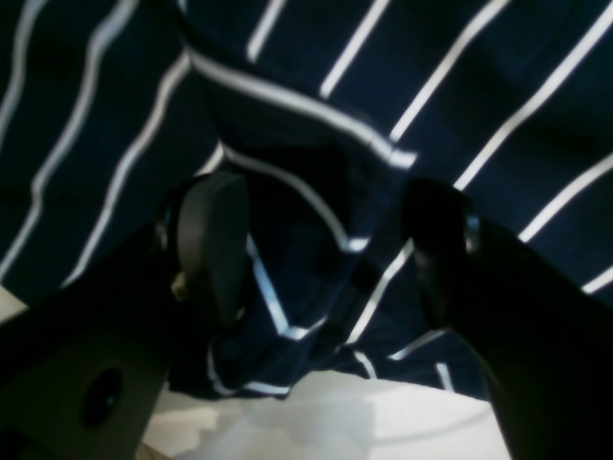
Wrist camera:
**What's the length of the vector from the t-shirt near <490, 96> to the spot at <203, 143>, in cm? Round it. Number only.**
10

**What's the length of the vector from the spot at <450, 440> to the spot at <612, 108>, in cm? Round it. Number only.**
15

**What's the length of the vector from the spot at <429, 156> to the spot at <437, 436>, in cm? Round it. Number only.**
13

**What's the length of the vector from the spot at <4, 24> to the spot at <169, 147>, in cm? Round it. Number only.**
7

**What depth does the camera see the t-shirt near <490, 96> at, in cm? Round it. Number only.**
11

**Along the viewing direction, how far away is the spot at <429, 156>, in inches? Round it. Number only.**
5

